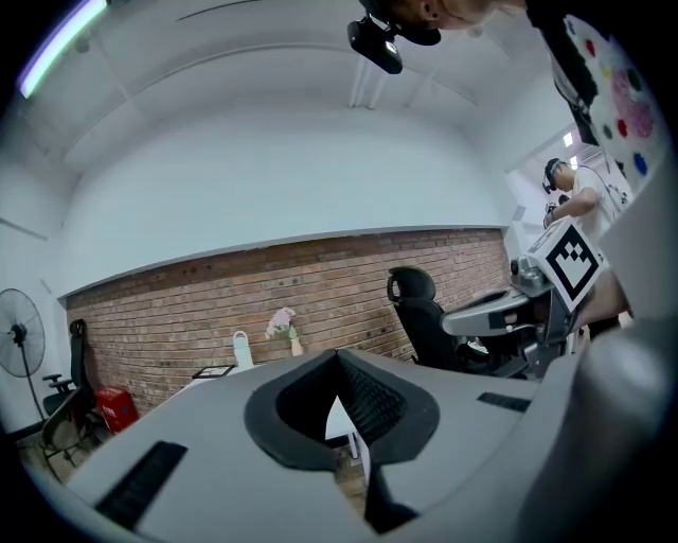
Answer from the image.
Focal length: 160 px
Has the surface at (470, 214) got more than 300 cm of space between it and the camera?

No.

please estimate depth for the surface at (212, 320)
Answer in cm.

78.8 cm.

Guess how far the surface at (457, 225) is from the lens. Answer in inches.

44.3 in.

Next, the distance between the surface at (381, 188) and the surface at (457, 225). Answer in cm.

73.0 cm.

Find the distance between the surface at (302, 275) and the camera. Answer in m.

0.946 m.

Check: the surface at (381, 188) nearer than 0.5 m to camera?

No.

